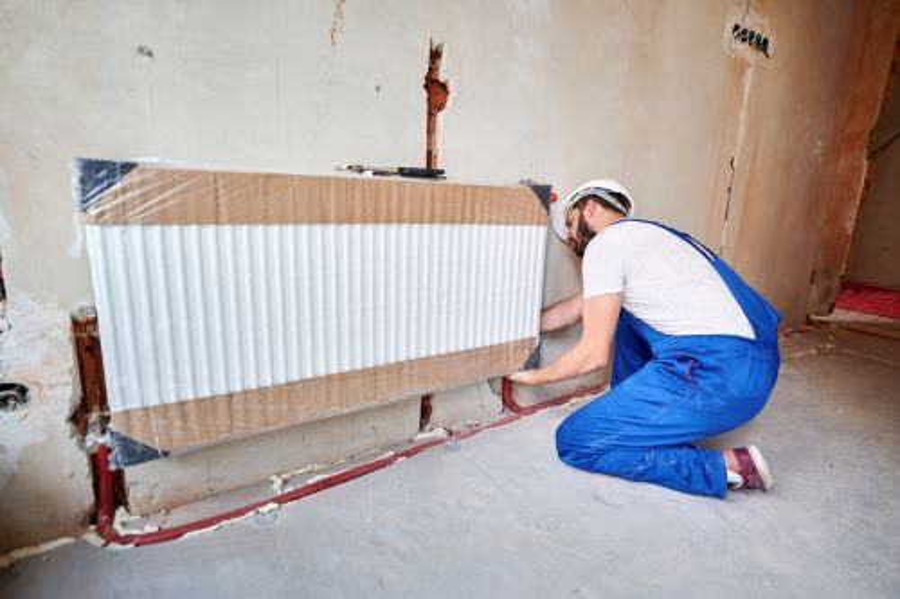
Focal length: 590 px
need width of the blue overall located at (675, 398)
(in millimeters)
Probably around 526 millimeters.
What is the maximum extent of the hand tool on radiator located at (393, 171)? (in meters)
About 0.262 meters.
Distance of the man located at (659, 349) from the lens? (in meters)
Close to 1.630 meters.
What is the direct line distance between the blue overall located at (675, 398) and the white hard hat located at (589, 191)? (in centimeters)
They're about 63.3 centimeters apart.
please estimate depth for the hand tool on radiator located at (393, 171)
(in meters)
Approximately 1.430 meters.
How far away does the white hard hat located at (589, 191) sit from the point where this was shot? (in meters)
Roughly 1.733 meters.
